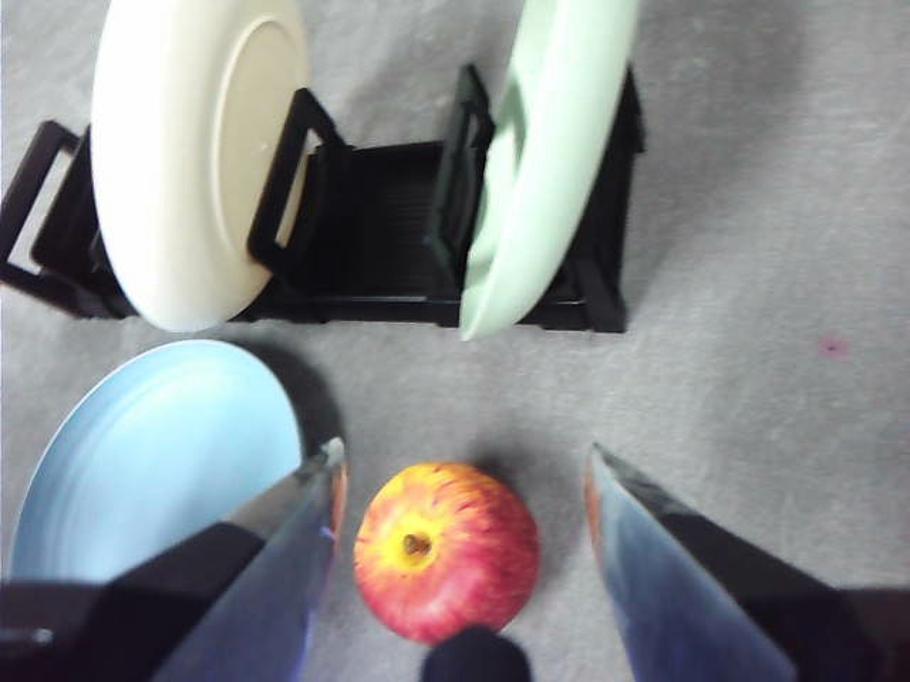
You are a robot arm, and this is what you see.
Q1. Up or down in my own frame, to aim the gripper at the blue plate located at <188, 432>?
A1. down

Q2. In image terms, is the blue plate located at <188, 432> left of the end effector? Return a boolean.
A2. True

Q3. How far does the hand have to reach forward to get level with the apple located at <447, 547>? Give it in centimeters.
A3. 7.9

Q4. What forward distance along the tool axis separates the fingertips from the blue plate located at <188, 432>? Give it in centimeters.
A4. 22.3

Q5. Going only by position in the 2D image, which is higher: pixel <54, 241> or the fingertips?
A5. Pixel <54, 241>

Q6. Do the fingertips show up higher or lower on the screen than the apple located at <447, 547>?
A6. Higher

